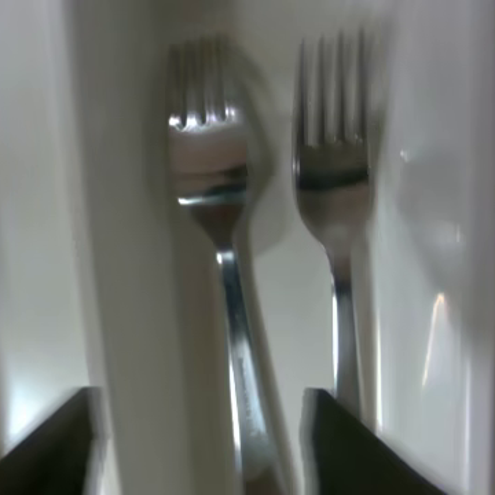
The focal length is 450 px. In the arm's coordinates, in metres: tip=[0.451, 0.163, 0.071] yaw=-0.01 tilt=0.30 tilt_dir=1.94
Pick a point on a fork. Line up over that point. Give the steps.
Fork: pixel (209, 131)
Where the gripper would land: (222, 308)
Gap right in the image ≈ -0.005 m
Gap up in the image ≈ 0.065 m
Image right, in the arm's axes = (cos(yaw), sin(yaw)) = (cos(-0.01), sin(-0.01)) = (1.000, -0.010)
Image up, in the arm's axes = (-sin(yaw), cos(yaw)) = (0.010, 1.000)
Move = gap right × image right + gap up × image up = -0.005 × (1.000, -0.010) + 0.065 × (0.010, 1.000) = (-0.004, 0.065) m
Goal = tip + move = (0.451, 0.163) + (-0.004, 0.065) = (0.447, 0.228) m
Length of the move = √((-0.004)² + 0.065²) = 0.065 m
Already lined up (within 0.02 m)? 0.065 ≥ 0.02, so no
